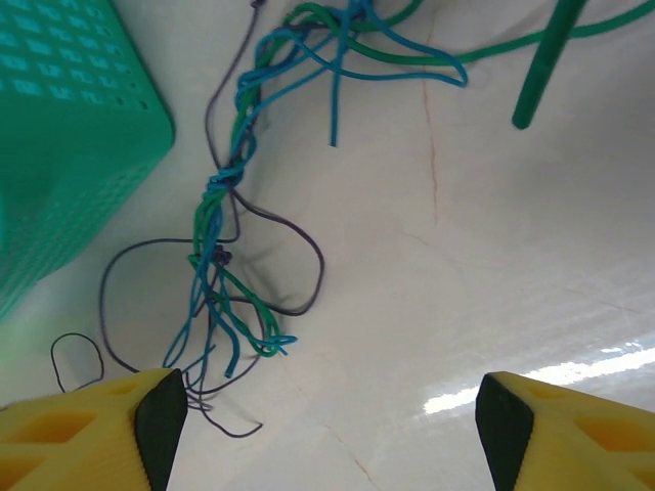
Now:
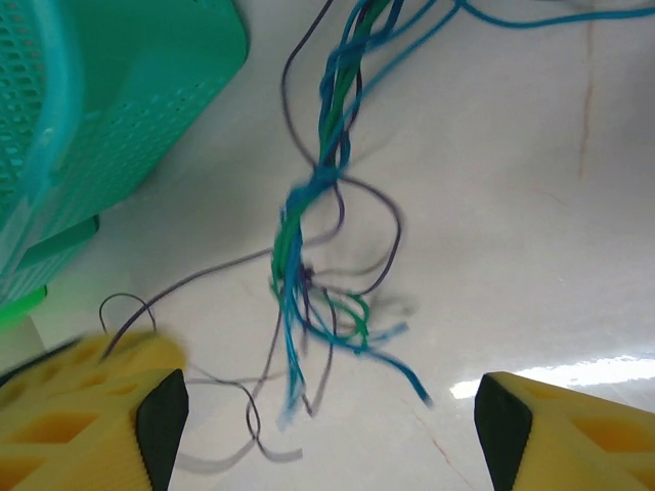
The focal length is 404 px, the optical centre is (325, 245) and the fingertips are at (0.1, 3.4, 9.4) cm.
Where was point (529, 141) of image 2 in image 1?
[393, 192]
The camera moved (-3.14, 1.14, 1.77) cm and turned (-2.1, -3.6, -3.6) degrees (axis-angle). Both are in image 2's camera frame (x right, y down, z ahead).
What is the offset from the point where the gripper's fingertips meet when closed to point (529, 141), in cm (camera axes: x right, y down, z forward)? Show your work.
Match in image 1: (393, 192)
Lens distortion: small
Corrected for the turn = (393, 192) rotated by (2.1, 3.6, 3.6) degrees = (424, 181)
Parallax in x = 424 − 529 = -105 px
Pixels from centre = 424 − 325 = 99 px
Depth = (focal length × move right − pixels from centre × move ahead) / parallax = (404 × (-3.14) − 99 × 1.77) / (-105) = (-1268.56 − 175.23) / (-105) = -1443.79 / (-105) = 13.8 cm
Right of the camera = (x − centre x) × depth / focal length = (529 − 325) × 13.8 / 404 = 7.0 cm
Down from the camera = (y − centre y) × depth / focal length = (141 − 245) × 13.8 / 404 = -3.6 cm
From the fingertips = (right, down, depth) − fingertips = (7.0, -3.6, 13.8) − (0.1, 3.4, 9.4) = (6.9, -7.0, 4.4) cm
If I closed now, would that point be between the fingertips? no
